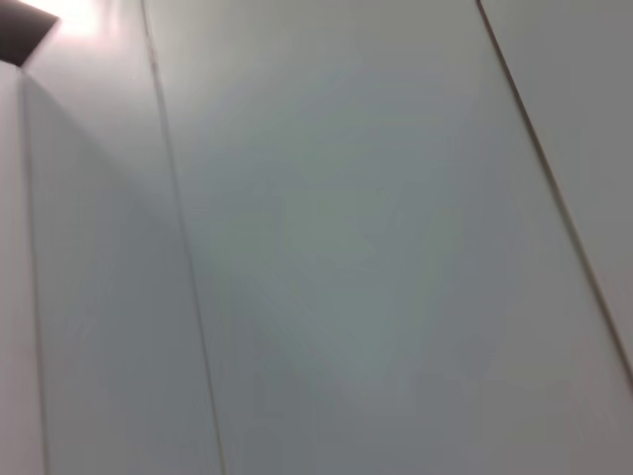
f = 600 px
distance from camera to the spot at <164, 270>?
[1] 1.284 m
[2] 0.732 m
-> 2
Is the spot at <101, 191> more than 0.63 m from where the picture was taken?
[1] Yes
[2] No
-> 1
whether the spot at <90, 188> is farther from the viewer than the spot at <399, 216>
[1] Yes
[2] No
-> 1
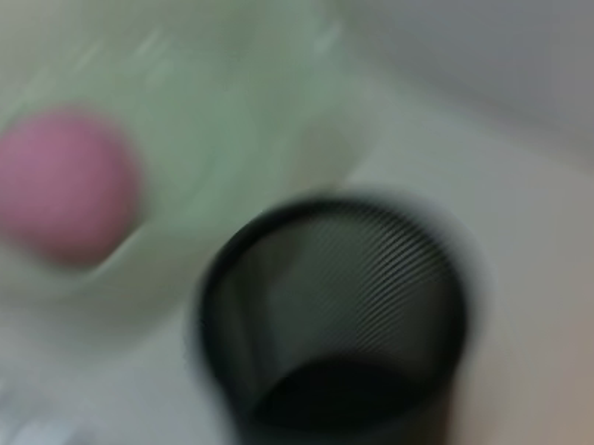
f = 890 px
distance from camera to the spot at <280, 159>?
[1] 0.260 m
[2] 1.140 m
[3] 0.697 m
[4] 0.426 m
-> 4
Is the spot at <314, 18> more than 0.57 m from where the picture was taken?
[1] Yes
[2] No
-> 2
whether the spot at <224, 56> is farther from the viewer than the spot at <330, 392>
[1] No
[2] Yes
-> 2
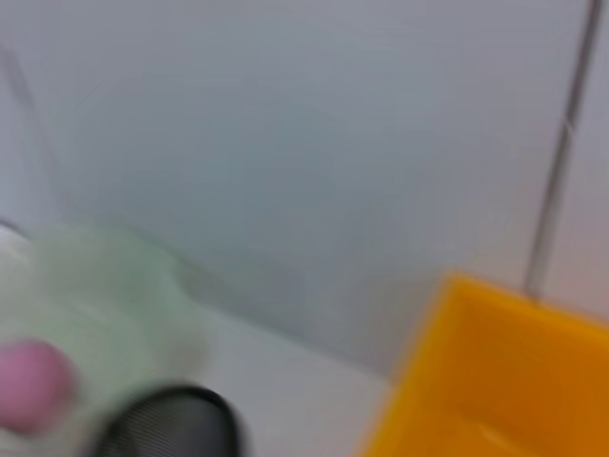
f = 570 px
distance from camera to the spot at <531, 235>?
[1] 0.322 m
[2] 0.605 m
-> 1
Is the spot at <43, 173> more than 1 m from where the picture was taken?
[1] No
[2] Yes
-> 1
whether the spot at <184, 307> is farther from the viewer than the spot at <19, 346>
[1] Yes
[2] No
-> 1
